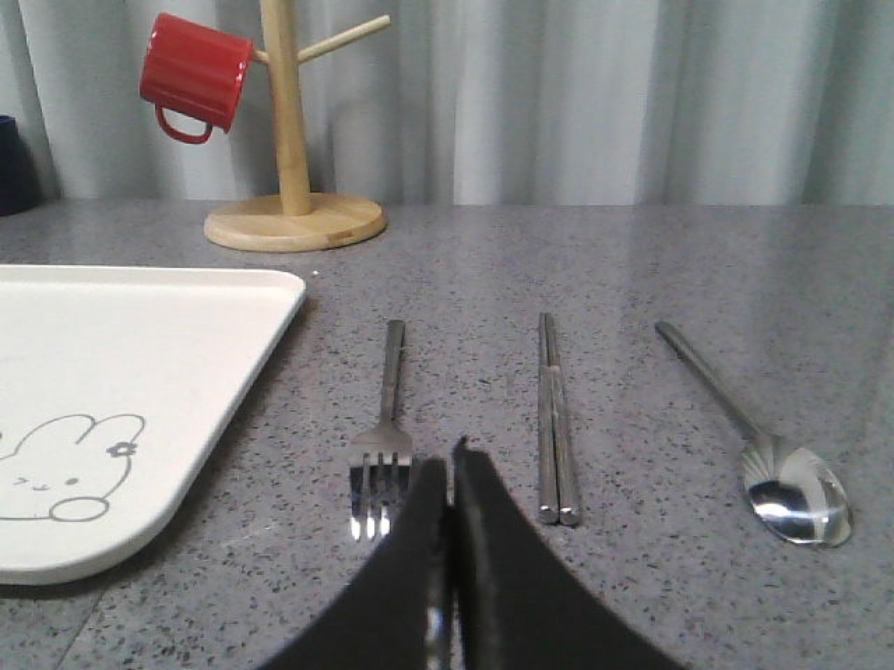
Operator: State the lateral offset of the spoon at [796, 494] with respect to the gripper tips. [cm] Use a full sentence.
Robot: Seen from the wrist camera, the spoon at [796, 494] is offset from the fingertips by 12.4 cm right.
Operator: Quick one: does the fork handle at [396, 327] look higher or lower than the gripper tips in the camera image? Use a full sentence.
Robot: In the camera image, the fork handle at [396, 327] appears higher than the gripper tips.
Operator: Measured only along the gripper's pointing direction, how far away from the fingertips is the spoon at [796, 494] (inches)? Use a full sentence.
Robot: The along-axis distance from the fingertips to the spoon at [796, 494] works out to 4.6 in.
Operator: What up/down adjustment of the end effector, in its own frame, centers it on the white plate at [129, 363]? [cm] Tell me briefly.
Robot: The gripper should go 7.6 cm down.
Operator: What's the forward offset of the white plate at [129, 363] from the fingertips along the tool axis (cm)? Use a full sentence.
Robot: The forward distance from the fingertips along the approach axis to the white plate at [129, 363] is 22.7 cm.
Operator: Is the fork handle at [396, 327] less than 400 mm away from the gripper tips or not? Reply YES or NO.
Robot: YES
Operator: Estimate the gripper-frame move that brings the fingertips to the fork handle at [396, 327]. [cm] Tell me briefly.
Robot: You'd move 3.2 cm left, 7.3 cm down and 27.3 cm forward.
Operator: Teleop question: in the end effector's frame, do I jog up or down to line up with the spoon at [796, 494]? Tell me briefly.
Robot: It's down.
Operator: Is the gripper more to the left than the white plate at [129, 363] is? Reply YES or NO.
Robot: NO
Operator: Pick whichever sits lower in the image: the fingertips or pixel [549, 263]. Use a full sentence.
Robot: The fingertips are lower in the image.
